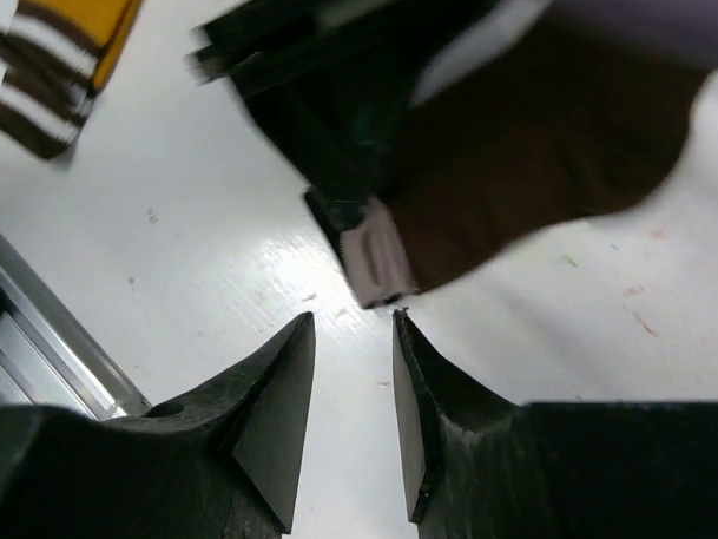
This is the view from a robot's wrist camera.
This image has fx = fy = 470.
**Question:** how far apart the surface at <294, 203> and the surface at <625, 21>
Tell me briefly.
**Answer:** Around 178 mm.

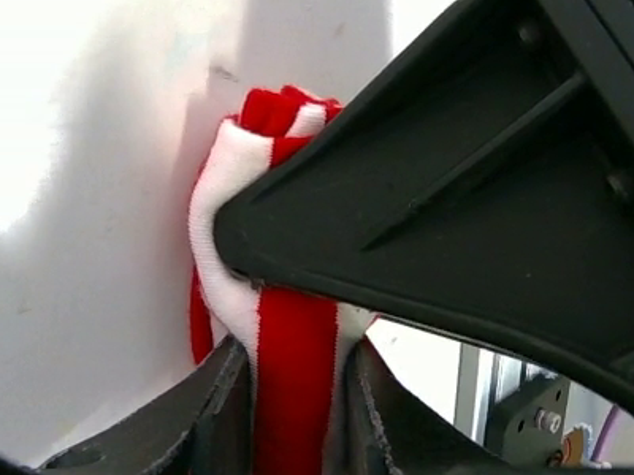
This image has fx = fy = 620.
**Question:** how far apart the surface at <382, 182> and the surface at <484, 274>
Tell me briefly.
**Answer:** Around 25 mm.

